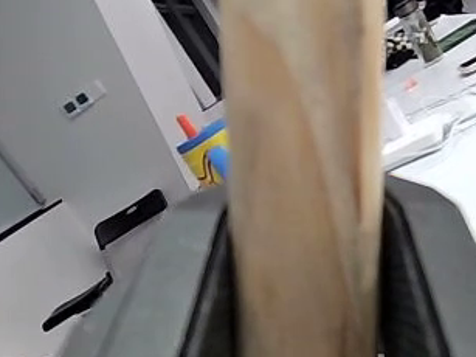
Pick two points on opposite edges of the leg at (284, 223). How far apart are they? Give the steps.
Physical size ~ 2.2 cm
Opposite edges: (228, 223), (380, 223)
Size in pixels = 380 - 228 = 152 px
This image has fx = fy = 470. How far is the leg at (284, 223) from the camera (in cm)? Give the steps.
Distance = focal length * physical size / size in pixels = 470 * 2.2 / 152 = 6.8 cm
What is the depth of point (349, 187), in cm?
6.7
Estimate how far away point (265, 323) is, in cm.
7.0
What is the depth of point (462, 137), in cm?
67.0
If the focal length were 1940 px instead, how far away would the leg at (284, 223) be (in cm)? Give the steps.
Distance = focal length * physical size / size in pixels = 1940 * 2.2 / 152 = 28.1 cm
